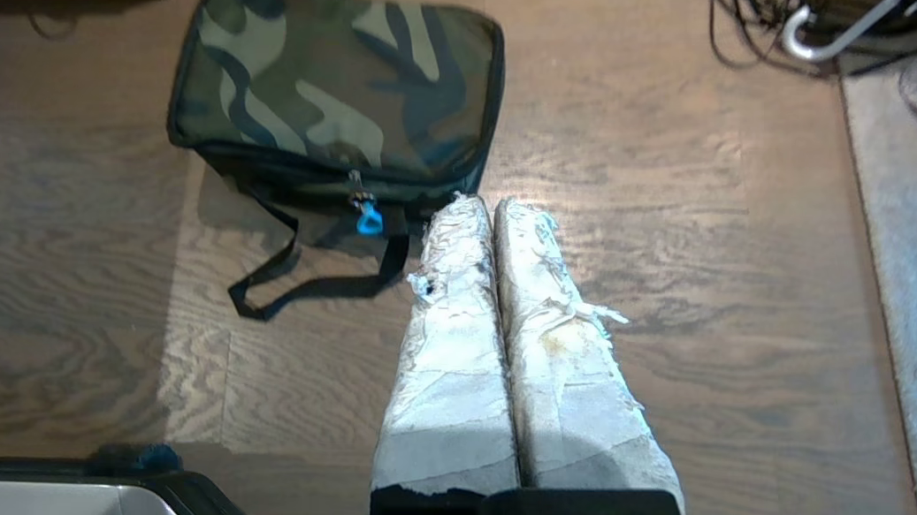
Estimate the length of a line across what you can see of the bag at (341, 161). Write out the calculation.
Real size ≈ 30.3 cm
Edge pixels: (171, 139), (480, 179)
Size in the image = sqrt((480 - 171)^2 + (179 - 139)^2) = 312 px
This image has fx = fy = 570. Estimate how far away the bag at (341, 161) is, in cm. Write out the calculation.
Depth = focal length * real size / size in the image = 570 * 30.3 / 312 = 55.4 cm
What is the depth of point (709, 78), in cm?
72.9
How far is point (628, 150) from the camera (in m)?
0.709
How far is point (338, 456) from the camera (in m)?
0.634
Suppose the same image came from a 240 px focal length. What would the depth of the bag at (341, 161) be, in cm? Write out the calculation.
Depth = focal length * real size / size in the image = 240 * 30.3 / 312 = 23.3 cm
